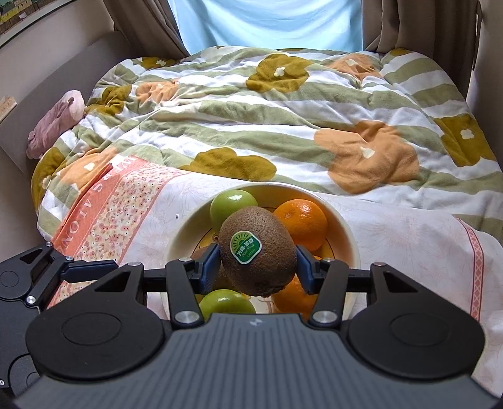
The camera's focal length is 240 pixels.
I'd like to know the width of the green sticker at (257,251).
-> 1.7 cm
Depth estimate for the striped flowered duvet at (283,126), please.
(a) 194.1 cm
(b) 111.0 cm
(c) 63.4 cm
(d) 339.4 cm
-> c
If you stretched a string from the bowl at (349,238) straight to the striped flowered duvet at (283,126), how long would it be?
(a) 292.7 cm
(b) 88.2 cm
(c) 48.4 cm
(d) 160.7 cm
-> c
Ranking the bowl at (349,238) and the green sticker at (257,251) by distance from the camera, which comes out farther?
(a) the bowl
(b) the green sticker
-> a
